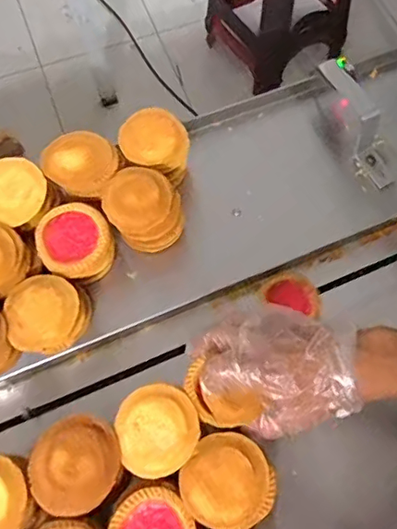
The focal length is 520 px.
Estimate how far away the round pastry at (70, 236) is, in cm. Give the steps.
Edge pixels: (34, 240), (115, 240)
Actual size ~ 8.2 cm
Size in the image = 115 - 34 = 81 px
Distance = focal length * actual size / size in the image = 520 * 8.2 / 81 = 52.6 cm
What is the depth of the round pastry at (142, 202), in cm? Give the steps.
Edge pixels: (101, 201), (172, 201)
Actual size ~ 7.3 cm
Size in the image = 172 - 101 = 71 px
Distance = focal length * actual size / size in the image = 520 * 7.3 / 71 = 53.5 cm
